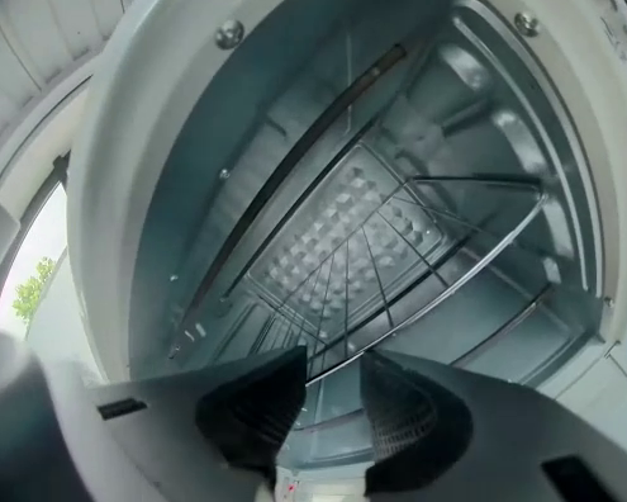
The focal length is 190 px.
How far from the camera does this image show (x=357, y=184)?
271 mm

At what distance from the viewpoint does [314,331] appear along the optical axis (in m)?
0.36

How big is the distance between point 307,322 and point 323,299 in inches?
2.50

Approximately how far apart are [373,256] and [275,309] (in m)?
0.21

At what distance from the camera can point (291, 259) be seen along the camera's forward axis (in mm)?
325

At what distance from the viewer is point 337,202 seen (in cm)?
28.4

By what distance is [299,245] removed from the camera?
315 mm

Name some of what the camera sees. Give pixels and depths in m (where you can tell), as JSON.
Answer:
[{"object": "dimpled metal sheet", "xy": [347, 231], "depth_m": 0.297}, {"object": "white box-shaped toaster oven", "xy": [152, 124]}, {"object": "silver wire rack", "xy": [461, 263]}]

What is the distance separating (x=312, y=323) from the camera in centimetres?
36.0

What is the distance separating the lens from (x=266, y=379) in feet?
0.21

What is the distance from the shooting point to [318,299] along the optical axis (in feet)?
1.12

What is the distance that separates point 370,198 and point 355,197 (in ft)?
0.08

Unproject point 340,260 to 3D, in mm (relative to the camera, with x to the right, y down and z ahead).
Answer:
(44, 16, 313)

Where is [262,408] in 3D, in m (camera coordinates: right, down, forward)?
(-0.021, 0.061, 0.061)
